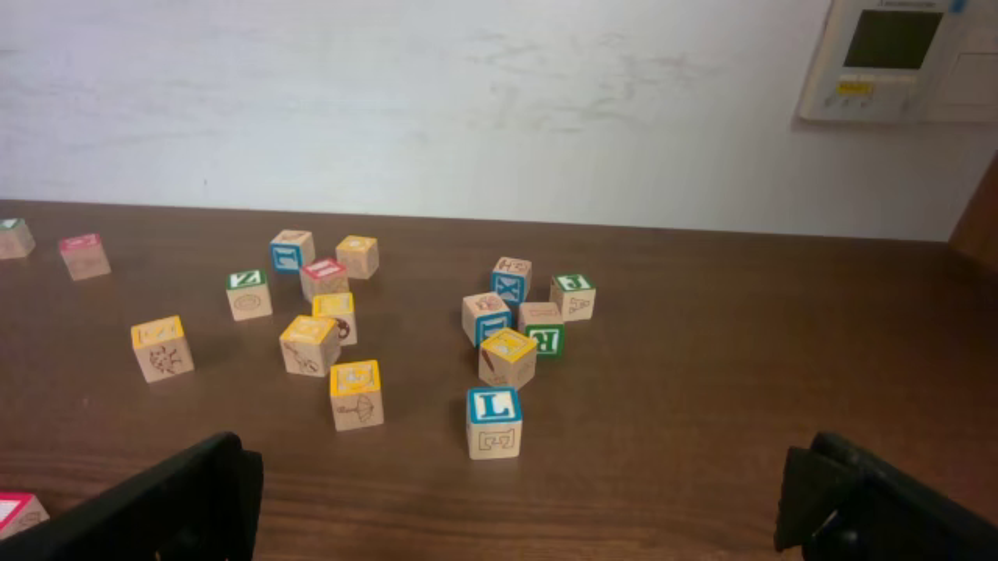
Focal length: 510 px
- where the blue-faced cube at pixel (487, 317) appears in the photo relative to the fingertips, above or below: above
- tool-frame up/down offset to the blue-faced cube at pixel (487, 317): down: 5 in
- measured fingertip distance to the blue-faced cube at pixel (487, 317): 12 in
